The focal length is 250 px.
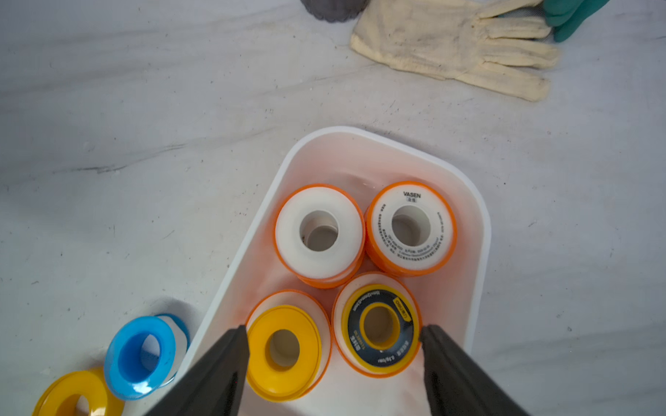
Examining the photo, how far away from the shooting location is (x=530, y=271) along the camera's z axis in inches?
9.37

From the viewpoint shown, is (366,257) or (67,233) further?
(67,233)

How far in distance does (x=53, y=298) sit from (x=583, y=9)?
2.092 feet

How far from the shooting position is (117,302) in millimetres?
226

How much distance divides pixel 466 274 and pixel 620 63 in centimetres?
36.5

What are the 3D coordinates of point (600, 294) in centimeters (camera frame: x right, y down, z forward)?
(24.8, 7.4, 23.3)

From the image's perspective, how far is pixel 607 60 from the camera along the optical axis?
309 millimetres

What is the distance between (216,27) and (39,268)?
32.1cm

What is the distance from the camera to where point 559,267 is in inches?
9.41

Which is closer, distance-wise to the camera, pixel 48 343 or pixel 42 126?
pixel 48 343

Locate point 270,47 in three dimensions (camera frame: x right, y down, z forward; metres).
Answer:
(-0.082, -0.195, 0.314)

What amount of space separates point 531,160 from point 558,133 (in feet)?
0.164

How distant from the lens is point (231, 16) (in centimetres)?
32.9

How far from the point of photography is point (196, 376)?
71 mm

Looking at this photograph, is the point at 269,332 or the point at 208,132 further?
the point at 208,132

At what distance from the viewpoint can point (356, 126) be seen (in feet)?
0.925

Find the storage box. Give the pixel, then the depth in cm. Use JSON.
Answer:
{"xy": [340, 130], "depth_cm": 20.6}

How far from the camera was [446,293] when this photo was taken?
191 millimetres
